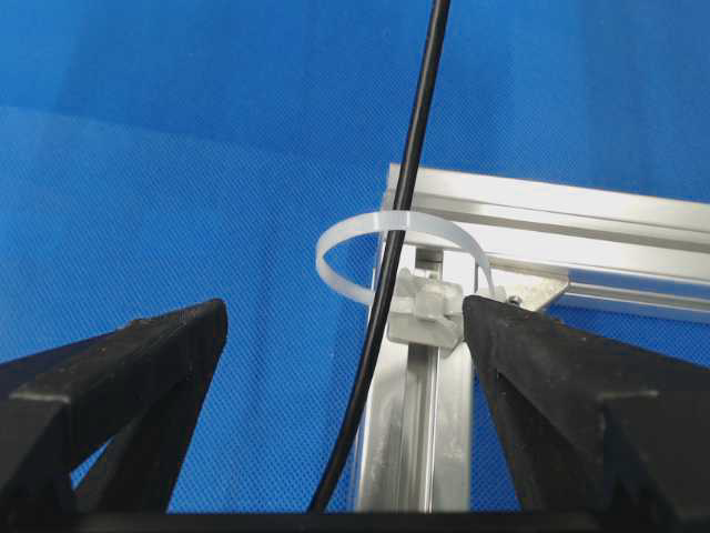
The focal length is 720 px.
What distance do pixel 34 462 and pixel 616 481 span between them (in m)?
0.067

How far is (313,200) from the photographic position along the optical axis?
24.3cm

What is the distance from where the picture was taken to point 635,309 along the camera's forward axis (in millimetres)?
228

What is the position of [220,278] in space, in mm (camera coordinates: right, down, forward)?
(-41, 0, 230)

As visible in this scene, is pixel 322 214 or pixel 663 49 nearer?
pixel 322 214

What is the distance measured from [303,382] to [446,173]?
0.076 m

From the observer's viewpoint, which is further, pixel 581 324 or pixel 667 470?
pixel 581 324

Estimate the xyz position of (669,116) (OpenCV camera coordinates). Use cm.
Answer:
(11.7, -5.9, 26.5)

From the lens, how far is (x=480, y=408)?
21.7cm

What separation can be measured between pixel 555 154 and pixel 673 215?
0.053 metres

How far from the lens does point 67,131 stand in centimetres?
24.9

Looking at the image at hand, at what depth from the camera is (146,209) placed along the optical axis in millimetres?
238

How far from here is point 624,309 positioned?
229 mm

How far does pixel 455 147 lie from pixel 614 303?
7.6 centimetres

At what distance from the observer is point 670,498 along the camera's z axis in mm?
77

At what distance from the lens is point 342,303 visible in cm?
22.8

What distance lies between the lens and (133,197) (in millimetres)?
240

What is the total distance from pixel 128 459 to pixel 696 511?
8.8cm

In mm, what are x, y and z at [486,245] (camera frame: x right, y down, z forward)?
(39, -9, 209)

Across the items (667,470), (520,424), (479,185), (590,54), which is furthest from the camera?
(590,54)

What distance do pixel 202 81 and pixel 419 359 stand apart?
5.26 inches

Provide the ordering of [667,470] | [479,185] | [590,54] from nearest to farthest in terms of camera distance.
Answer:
[667,470]
[479,185]
[590,54]

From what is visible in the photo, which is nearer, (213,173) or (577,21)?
(213,173)
